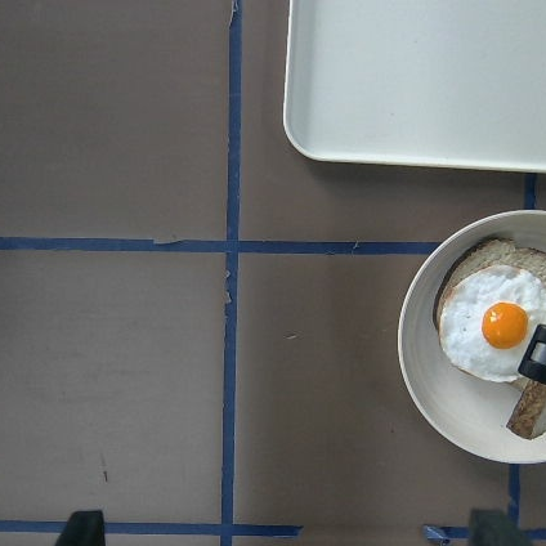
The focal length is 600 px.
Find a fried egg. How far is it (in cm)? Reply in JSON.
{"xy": [493, 309], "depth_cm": 45.9}
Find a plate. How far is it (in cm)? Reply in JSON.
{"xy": [468, 408], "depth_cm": 49.0}
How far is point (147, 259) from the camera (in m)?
0.490
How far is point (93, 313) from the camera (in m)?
0.494
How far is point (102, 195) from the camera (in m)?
0.487
